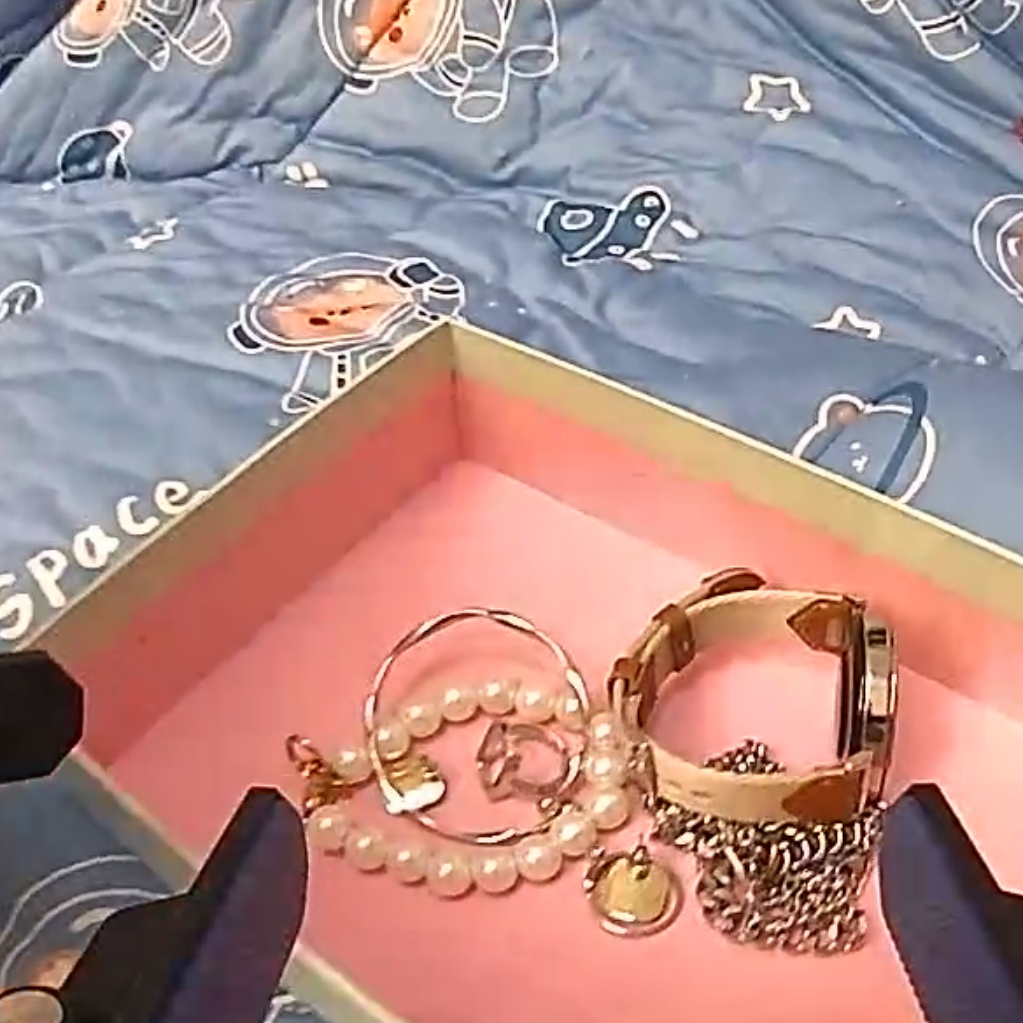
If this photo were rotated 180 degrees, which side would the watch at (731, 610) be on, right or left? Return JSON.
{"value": "left"}
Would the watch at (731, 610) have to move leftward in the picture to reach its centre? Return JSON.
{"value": "yes"}
